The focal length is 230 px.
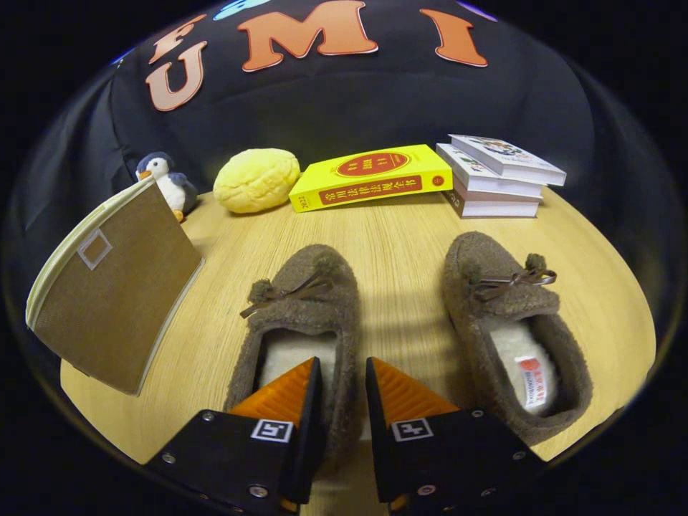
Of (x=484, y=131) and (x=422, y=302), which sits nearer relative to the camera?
(x=422, y=302)

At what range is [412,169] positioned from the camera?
33.4cm

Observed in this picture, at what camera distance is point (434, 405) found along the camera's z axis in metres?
0.080

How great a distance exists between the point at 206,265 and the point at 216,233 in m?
0.099

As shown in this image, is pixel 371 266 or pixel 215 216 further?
pixel 215 216

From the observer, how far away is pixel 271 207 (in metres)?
0.408

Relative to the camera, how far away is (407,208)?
0.354 metres

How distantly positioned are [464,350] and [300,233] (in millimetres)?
271

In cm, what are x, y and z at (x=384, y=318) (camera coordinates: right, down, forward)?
(3.7, 6.3, 20.5)

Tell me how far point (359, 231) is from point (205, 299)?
230 mm

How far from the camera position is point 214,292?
266 mm

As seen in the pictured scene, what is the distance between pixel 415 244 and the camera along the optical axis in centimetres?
28.1

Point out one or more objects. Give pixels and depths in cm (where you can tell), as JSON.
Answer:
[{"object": "storage box", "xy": [112, 290]}, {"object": "yellow plush bun", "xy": [256, 179], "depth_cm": 35.4}, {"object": "thick yellow book", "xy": [373, 178], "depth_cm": 33.7}, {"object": "round wooden table", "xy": [395, 236], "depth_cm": 29.8}, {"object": "small toy penguin", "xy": [169, 183], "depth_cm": 41.5}]

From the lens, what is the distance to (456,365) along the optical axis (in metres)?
0.154

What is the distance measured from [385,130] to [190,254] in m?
0.546

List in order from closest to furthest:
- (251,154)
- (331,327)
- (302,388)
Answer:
(302,388) → (331,327) → (251,154)

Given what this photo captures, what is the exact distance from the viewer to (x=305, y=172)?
0.442m

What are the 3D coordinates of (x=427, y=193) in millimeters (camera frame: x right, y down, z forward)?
(148, -132, 387)
